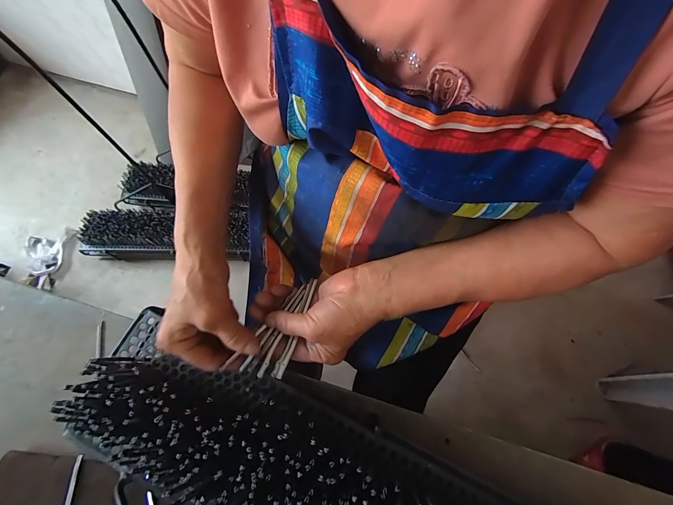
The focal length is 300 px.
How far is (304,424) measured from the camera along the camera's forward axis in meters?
0.289

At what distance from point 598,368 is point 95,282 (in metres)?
1.550

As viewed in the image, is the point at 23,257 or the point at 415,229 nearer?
the point at 415,229

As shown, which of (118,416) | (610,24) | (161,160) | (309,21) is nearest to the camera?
(610,24)

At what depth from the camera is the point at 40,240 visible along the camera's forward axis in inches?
39.35

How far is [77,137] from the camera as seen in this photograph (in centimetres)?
117.1

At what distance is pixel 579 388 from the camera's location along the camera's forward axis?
82.0 centimetres

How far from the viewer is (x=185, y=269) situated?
27.1 centimetres

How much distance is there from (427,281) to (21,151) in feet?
5.303

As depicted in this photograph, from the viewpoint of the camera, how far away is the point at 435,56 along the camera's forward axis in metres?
0.141

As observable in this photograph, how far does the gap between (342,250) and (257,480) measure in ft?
0.728

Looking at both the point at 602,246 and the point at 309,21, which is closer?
the point at 309,21

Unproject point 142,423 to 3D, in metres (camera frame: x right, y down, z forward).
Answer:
(-0.181, 0.160, 0.280)

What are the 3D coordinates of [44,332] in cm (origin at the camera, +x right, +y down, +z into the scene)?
(-41.1, 11.3, 42.3)

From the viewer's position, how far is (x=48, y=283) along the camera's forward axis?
96.0cm

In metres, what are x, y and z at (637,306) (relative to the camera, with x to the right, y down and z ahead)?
(0.913, 0.163, 0.912)

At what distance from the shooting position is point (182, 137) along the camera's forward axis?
0.997ft

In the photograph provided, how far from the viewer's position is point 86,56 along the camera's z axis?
46.19 inches

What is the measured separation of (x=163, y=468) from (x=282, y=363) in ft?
0.443

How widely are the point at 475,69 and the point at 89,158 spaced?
1.417 metres

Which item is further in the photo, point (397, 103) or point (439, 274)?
point (439, 274)

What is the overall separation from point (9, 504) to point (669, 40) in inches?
25.61

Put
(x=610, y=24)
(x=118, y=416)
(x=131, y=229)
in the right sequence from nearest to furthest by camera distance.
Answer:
1. (x=610, y=24)
2. (x=118, y=416)
3. (x=131, y=229)
